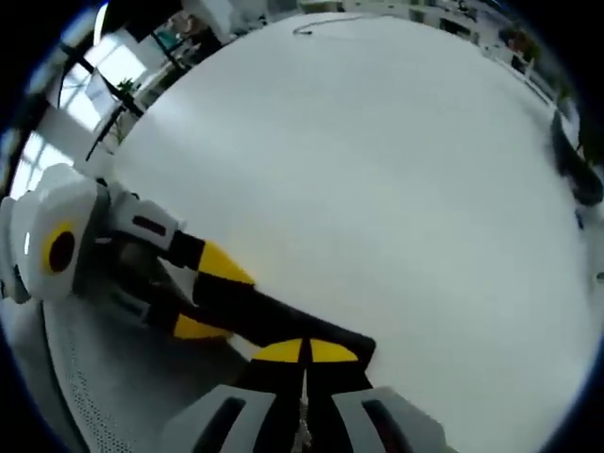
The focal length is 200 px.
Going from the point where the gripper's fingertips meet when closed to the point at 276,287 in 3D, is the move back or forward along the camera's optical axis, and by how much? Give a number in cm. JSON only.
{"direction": "forward", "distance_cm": 2.6}

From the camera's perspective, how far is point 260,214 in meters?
0.176

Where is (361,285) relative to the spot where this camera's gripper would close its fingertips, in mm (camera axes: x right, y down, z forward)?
(32, -24, 13)

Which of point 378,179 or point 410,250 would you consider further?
point 378,179

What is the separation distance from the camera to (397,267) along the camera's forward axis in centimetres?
13.8

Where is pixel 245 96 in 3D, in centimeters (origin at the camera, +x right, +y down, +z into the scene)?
(-9.3, -23.7, 25.0)

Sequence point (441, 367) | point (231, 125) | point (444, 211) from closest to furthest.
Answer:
point (441, 367) < point (444, 211) < point (231, 125)

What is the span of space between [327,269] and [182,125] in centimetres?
36.6

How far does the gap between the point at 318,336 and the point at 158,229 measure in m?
0.127

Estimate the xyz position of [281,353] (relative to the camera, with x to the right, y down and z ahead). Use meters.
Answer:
(-0.010, 0.052, 0.084)

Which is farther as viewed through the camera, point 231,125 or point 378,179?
point 231,125

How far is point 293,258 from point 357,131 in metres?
0.145

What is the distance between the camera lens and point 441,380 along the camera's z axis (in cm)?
10.2

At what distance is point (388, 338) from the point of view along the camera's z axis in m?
0.124

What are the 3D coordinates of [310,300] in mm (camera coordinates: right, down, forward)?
(6, 43, 145)

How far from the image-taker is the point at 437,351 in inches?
4.38

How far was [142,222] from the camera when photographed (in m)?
0.100

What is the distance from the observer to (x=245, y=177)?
0.629ft

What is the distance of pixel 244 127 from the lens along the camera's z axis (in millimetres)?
220

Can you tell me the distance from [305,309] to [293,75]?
0.343 metres

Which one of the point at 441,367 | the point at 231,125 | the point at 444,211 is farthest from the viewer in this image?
the point at 231,125

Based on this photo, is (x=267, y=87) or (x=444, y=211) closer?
(x=444, y=211)

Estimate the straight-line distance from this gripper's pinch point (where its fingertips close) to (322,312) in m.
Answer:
0.014

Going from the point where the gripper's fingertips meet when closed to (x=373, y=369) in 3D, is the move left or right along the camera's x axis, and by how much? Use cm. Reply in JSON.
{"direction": "right", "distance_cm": 4.0}

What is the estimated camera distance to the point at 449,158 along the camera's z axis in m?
0.149

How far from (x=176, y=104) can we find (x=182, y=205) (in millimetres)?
372

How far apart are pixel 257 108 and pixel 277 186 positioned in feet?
0.500
